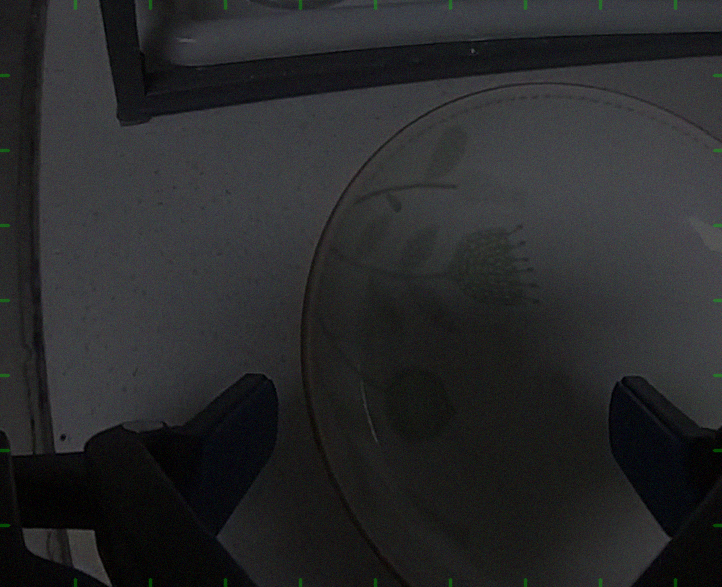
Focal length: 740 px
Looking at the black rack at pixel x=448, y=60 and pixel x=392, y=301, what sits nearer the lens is pixel x=392, y=301.
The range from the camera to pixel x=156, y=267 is 22.4 centimeters.
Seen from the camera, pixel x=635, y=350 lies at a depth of 23.6 centimeters.
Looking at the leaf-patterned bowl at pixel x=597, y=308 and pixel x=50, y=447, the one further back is the leaf-patterned bowl at pixel x=597, y=308.
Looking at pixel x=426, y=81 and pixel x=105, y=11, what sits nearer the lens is pixel x=105, y=11.
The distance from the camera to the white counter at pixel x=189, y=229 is 23.0 centimeters.
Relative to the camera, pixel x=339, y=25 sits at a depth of 24.3 centimeters.
